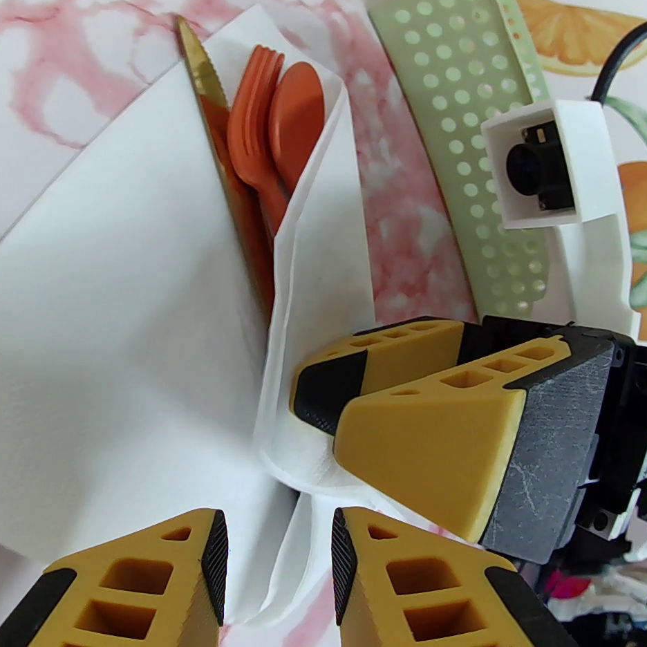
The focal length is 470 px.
What's the lateral misalignment of the napkin at 89,354 relative to the jaws?
(A) 3.9cm to the right
(B) 3.9cm to the left
B
Am I, at my fingertips, closer than 24cm to the utensils at 276,120?
(A) No
(B) Yes
B
The napkin at 89,354 — how far ahead of the fingertips along the approach axis?
2.8cm
In the wrist camera, up or down from the end effector centerline, how far is the napkin at 89,354?
(A) 2.2cm down
(B) 2.2cm up
B
